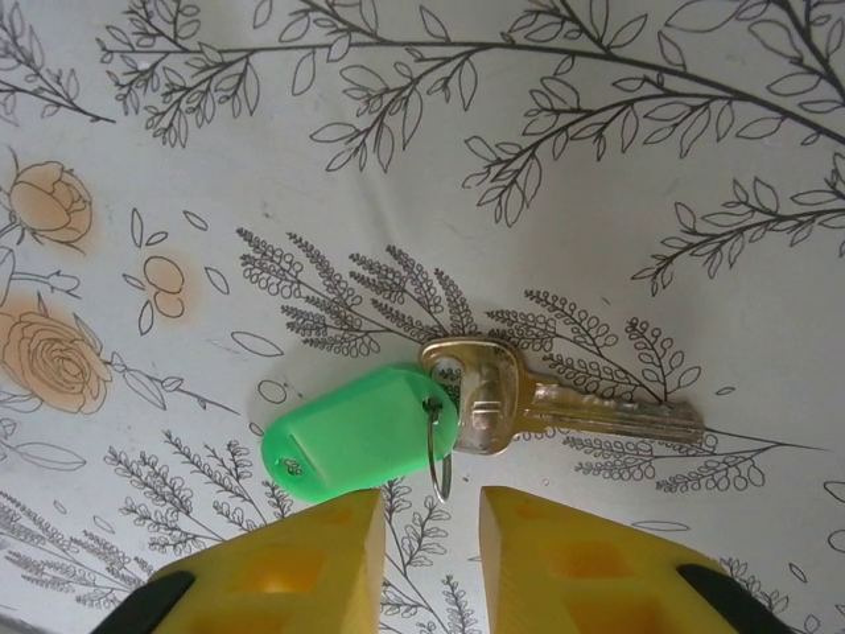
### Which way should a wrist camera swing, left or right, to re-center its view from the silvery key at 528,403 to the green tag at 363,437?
Left.

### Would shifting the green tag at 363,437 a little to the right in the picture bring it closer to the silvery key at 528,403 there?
Yes.

